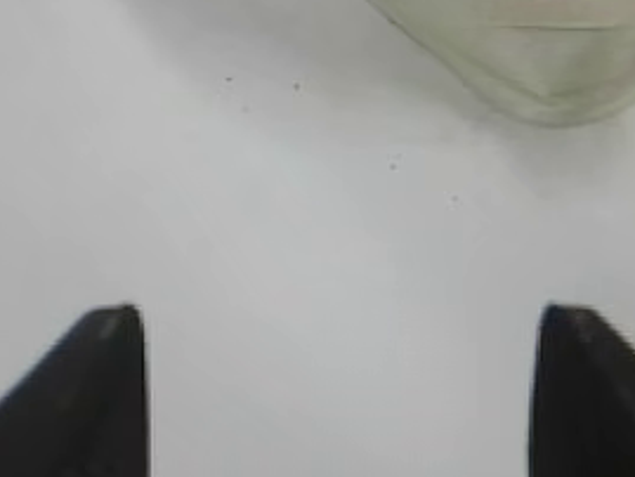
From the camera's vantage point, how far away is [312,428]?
386 mm

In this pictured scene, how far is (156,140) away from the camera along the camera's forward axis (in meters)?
0.455

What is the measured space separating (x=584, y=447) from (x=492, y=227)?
0.331 m

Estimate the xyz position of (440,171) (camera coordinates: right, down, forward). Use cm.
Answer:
(4.7, -2.6, 44.5)

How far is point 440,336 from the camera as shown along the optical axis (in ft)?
1.328

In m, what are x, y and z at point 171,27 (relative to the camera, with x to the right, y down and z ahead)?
(-0.063, -0.090, 0.490)

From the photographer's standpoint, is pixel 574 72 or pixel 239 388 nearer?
pixel 239 388

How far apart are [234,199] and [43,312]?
0.263 ft

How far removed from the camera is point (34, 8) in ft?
1.629

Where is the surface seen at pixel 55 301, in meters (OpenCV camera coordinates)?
(-0.092, 0.021, 0.413)

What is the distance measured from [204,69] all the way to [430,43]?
3.72 inches

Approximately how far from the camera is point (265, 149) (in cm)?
45.1

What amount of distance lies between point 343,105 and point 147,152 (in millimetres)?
80

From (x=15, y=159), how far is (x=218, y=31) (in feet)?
0.333

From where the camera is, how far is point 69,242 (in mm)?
427

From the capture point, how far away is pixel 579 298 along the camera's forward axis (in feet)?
1.358

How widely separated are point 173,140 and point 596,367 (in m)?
0.363

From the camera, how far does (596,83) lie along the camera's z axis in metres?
0.442

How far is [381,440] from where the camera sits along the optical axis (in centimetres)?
38.4
